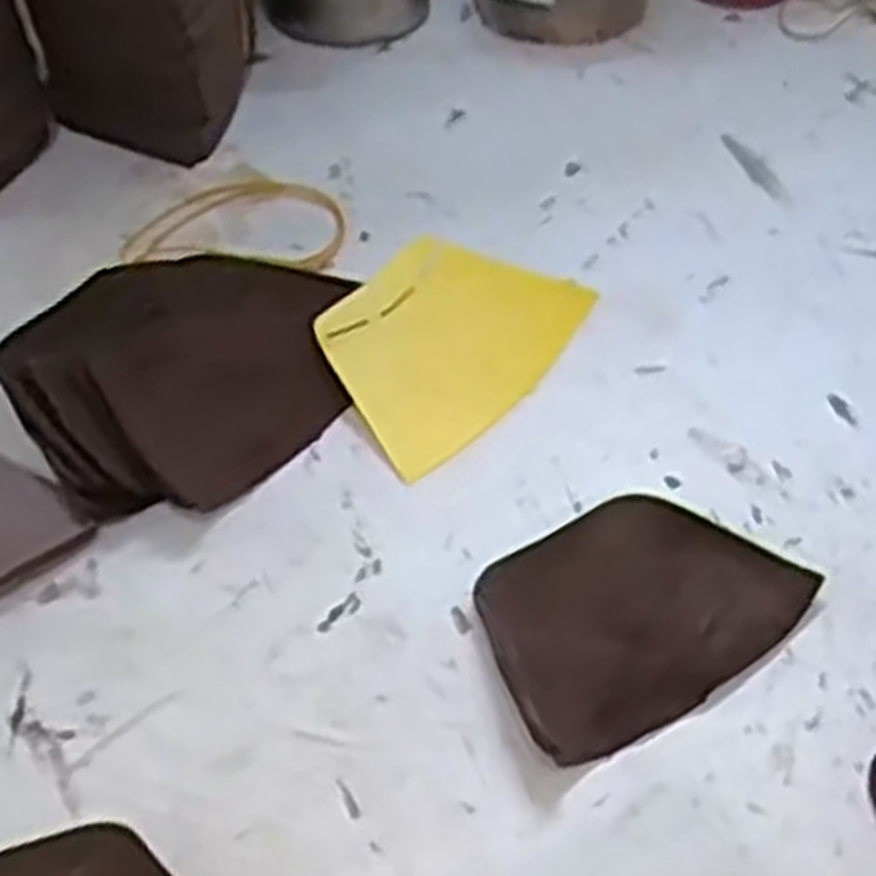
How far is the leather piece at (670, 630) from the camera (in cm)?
38.6
